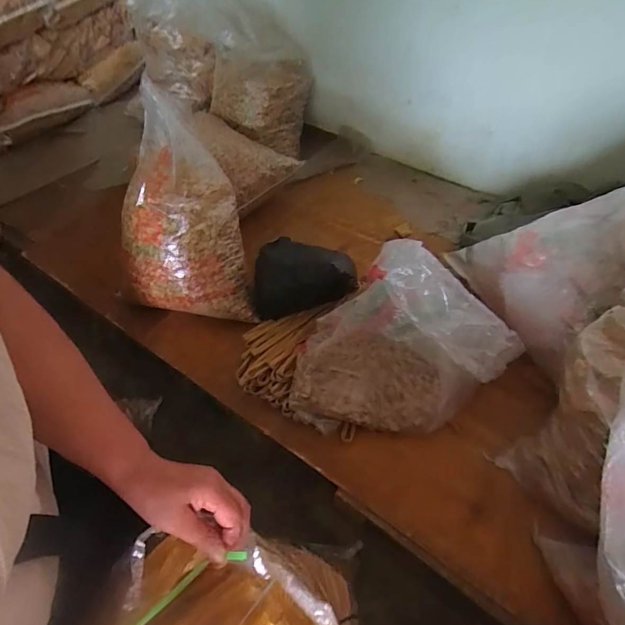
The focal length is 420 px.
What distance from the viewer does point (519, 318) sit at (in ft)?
3.709

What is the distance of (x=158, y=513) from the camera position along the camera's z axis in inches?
14.10

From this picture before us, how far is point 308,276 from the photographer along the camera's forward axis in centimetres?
119.7

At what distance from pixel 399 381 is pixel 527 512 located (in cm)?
38.4

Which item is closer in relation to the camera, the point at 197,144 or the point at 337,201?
the point at 197,144

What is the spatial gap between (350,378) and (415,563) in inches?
18.84

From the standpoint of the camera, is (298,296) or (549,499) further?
(298,296)

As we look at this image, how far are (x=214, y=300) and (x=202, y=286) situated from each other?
0.055 metres

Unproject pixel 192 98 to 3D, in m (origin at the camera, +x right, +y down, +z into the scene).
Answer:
(-0.518, -0.923, 1.792)

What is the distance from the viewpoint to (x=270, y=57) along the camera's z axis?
1529 millimetres

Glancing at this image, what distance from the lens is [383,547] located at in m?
1.063

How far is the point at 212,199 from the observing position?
3.830 feet

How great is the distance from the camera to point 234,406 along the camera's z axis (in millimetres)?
1098

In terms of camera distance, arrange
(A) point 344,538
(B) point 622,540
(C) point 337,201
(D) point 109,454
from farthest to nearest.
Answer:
1. (C) point 337,201
2. (A) point 344,538
3. (B) point 622,540
4. (D) point 109,454

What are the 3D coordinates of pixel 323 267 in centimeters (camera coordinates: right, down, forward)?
(2.8, -12.6, 117.0)

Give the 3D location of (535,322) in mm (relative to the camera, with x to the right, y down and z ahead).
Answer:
(569, 26, 1091)

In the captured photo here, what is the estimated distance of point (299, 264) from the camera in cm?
121.3

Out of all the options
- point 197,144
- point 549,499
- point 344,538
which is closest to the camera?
point 549,499

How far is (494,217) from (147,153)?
1.117 metres

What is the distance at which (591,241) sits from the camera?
0.984m

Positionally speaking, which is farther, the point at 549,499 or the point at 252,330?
the point at 252,330

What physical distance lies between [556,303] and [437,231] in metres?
0.549

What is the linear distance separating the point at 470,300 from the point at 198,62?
1478 mm
